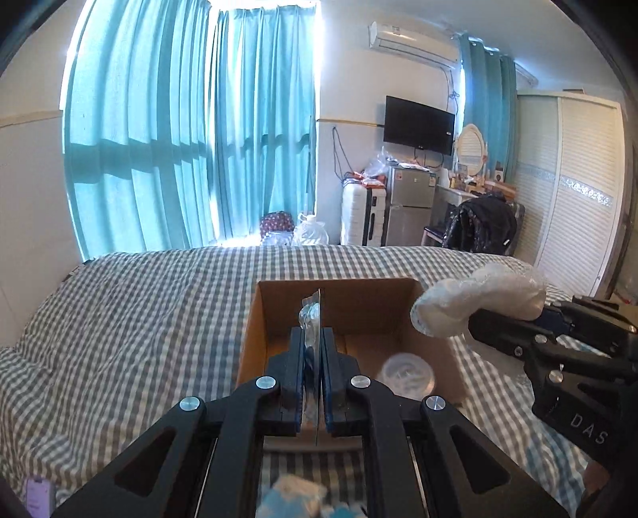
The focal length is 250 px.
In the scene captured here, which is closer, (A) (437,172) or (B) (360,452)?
(B) (360,452)

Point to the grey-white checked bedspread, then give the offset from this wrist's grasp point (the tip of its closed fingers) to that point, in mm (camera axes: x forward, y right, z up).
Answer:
(140, 326), offset (231, -308, -63)

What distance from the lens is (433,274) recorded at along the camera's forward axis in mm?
486

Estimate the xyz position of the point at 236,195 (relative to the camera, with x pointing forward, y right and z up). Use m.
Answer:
(2.120, -0.672, 0.714)

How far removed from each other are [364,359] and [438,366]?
0.395 ft

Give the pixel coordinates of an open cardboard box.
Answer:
(256, 319)

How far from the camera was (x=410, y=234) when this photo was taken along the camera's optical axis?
6.274 ft

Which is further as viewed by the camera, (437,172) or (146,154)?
(437,172)

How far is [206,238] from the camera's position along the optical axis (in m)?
1.91

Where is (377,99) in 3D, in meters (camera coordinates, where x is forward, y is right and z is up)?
(1.683, 0.587, 1.506)

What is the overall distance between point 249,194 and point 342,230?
3.026 ft

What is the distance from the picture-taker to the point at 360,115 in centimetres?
177.1

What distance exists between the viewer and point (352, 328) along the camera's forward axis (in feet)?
1.21

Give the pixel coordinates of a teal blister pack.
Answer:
[310, 319]

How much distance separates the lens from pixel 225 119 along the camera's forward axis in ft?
5.76

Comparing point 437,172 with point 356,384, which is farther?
point 437,172

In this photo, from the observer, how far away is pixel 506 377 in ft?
0.86

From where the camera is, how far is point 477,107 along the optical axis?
1599mm

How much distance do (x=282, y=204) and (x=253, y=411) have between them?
2339mm

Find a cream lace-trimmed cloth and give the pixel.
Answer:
[475, 294]

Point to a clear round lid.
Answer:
(407, 374)

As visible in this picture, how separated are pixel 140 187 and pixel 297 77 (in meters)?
1.67
